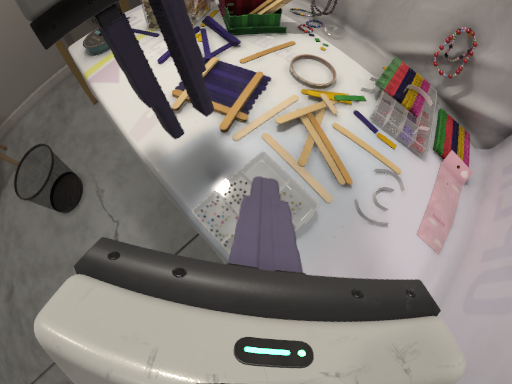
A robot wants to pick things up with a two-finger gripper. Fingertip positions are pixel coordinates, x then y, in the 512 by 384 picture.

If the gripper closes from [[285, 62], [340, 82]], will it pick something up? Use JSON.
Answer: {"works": true}

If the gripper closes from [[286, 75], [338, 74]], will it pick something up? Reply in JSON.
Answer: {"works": true}

